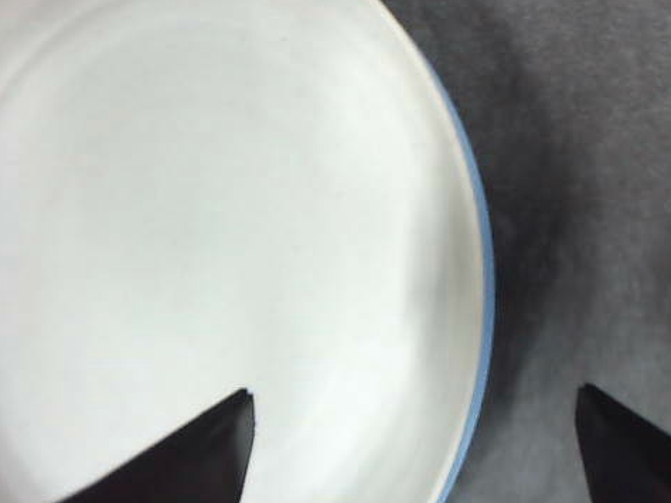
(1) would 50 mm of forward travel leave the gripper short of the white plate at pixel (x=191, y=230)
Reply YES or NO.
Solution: YES.
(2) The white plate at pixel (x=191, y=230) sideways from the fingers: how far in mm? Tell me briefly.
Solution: 71 mm to the left or so.
